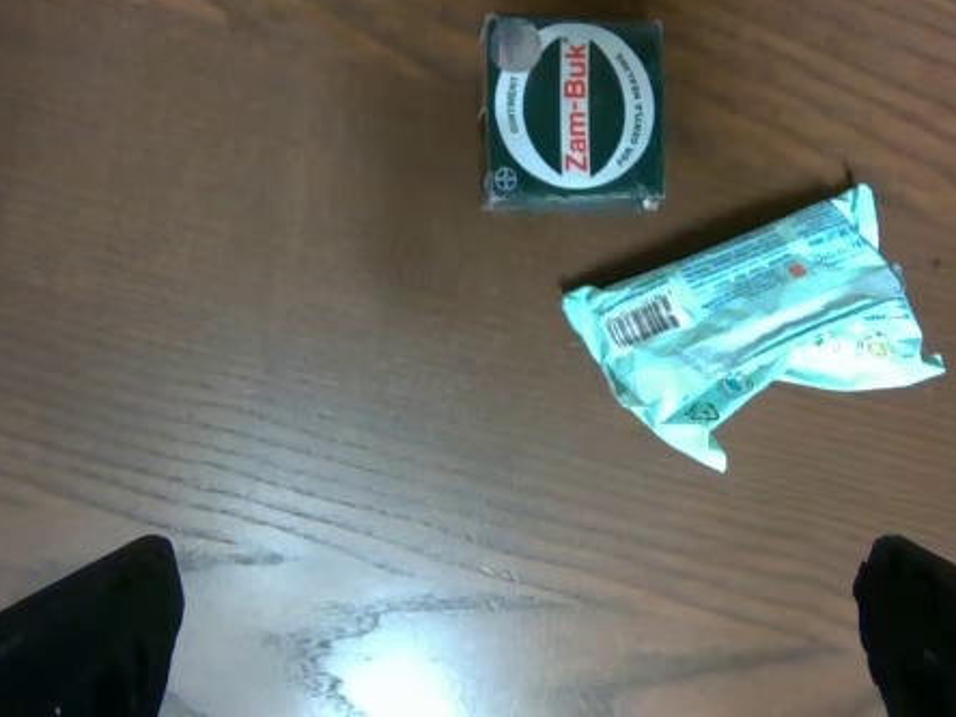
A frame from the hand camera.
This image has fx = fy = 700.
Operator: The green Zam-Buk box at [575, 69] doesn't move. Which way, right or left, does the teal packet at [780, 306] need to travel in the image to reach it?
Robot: Left.
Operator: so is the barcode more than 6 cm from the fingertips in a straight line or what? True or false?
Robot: True.
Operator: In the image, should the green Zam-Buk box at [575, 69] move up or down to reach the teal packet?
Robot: Down.
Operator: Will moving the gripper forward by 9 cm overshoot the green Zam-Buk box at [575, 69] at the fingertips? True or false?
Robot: False.
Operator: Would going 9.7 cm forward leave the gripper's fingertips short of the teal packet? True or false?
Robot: True.
